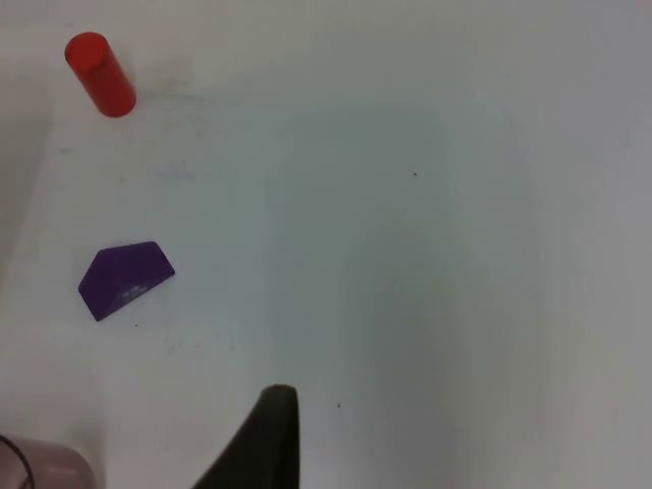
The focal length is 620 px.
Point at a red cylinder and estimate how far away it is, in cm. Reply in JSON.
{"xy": [92, 60], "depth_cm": 40.9}
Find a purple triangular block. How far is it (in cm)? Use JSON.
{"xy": [123, 272], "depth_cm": 39.2}
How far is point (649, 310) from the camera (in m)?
0.404
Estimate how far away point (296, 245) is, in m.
0.425
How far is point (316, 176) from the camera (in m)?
0.443
